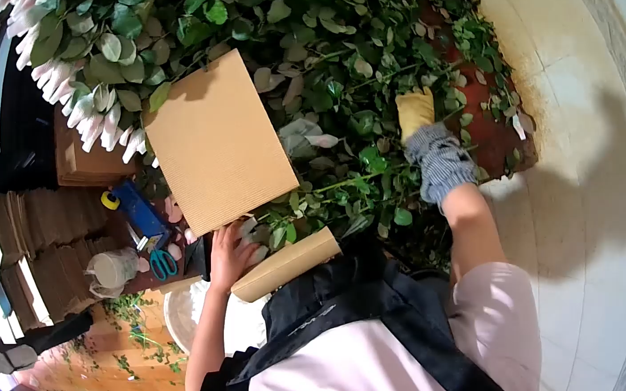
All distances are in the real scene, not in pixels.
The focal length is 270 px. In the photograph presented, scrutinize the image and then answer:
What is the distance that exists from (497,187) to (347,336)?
1093mm

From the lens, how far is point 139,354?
142.9cm

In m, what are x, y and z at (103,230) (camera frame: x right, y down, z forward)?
(-0.578, 0.094, 0.588)

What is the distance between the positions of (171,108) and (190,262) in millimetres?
385

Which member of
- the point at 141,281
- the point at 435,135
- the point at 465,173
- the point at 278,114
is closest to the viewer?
the point at 465,173

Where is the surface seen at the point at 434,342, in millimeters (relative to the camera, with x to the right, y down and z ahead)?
(98, 118, 181)

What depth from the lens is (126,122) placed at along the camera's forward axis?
0.399 meters

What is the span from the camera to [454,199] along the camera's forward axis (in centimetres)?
41.3

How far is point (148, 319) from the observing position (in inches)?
57.57

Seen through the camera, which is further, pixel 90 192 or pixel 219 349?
pixel 90 192

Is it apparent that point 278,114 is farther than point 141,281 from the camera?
No

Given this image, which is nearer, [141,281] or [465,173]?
[465,173]

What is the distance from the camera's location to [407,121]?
55.0 centimetres

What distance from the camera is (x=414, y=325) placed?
0.207 metres

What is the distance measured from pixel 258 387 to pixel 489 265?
0.278 metres

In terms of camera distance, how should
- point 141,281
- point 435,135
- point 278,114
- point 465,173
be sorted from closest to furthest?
point 465,173 → point 435,135 → point 278,114 → point 141,281

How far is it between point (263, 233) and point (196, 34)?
15.68 inches

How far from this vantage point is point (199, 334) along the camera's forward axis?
1.395ft

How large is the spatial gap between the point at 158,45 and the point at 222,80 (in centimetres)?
13.3

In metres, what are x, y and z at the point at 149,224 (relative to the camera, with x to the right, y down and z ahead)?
(-0.417, 0.071, 0.606)

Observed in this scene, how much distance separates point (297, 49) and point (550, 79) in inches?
28.62

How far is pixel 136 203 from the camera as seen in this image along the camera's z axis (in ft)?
2.031

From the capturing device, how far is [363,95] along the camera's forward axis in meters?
0.598
